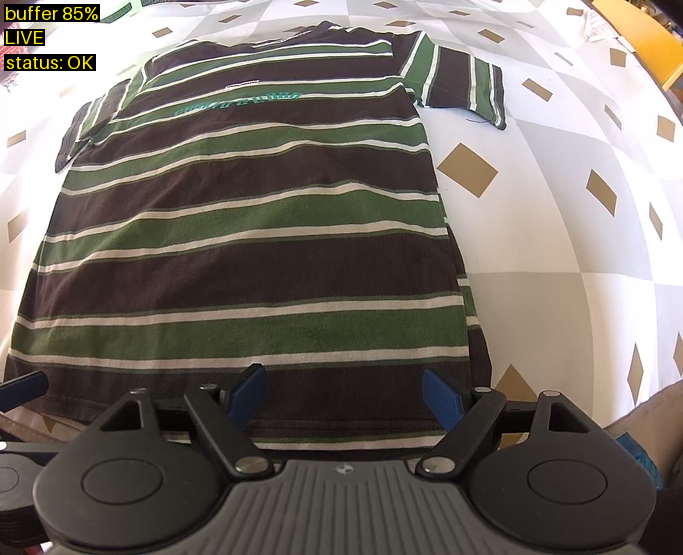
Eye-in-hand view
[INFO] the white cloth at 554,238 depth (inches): 8
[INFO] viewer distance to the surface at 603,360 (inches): 7
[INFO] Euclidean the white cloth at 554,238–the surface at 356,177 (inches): 6
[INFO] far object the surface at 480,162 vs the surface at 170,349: surface at 480,162
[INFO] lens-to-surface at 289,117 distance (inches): 10
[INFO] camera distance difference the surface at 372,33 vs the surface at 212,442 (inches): 9
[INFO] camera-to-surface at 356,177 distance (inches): 9
